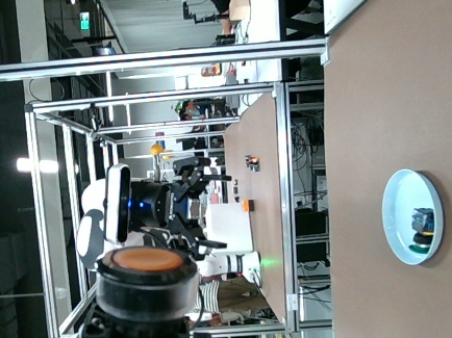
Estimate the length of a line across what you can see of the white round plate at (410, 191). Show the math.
True span ~ 17.9 cm
Opposite edges: (412, 171), (412, 264)
Apparent span = 264 - 171 = 93 px
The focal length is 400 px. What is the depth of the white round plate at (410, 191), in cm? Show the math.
Depth = focal length * true span / apparent span = 400 * 17.9 / 93 = 77.0 cm
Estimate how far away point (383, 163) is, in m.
0.891
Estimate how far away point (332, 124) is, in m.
1.176
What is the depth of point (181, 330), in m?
0.145
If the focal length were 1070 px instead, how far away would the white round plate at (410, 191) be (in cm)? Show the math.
Depth = focal length * true span / apparent span = 1070 * 17.9 / 93 = 205.9 cm
